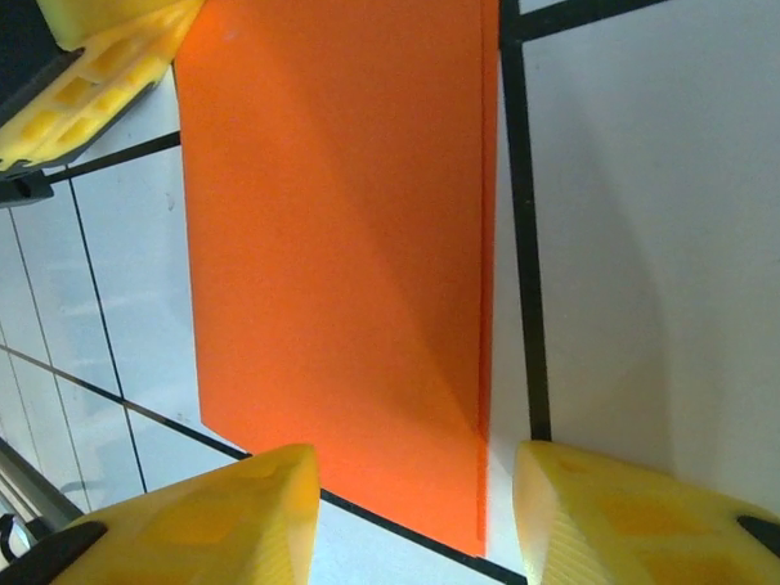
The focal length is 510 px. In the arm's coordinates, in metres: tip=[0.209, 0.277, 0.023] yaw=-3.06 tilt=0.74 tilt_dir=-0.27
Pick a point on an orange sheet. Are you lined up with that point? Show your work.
Orange sheet: pixel (336, 89)
Where the gripper would land, going straight down: (455, 440)
Offset right in the picture ≈ -0.027 m
Offset up in the picture ≈ 0.069 m
Picture right, in the arm's axes = (cos(yaw), sin(yaw)) = (cos(-3.06), sin(-3.06)) = (-0.997, -0.082)
Picture up, in the arm's axes = (-sin(yaw), cos(yaw)) = (0.082, -0.997)
Move = offset right × picture right + offset up × picture up = -0.027 × (-0.997, -0.082) + 0.069 × (0.082, -0.997) = (0.033, -0.067) m
Goal = tip + move = (0.209, 0.277) + (0.033, -0.067) = (0.242, 0.210) m
Distance to move = √(0.033² + (-0.067)²) = 0.075 m
Lined up (within 0.02 m)? 0.075 ≥ 0.02, so no
